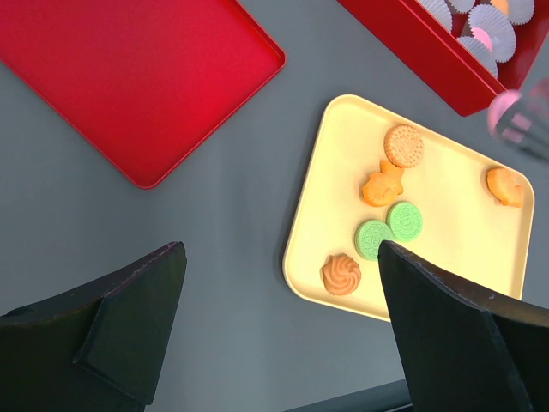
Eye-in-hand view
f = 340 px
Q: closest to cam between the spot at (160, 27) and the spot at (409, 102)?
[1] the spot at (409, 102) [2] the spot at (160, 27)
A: 2
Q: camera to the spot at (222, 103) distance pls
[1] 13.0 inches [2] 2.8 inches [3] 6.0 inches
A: 1
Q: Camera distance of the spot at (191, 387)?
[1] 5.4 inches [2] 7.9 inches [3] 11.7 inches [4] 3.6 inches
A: 3
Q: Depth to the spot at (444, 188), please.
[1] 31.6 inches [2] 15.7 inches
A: 2
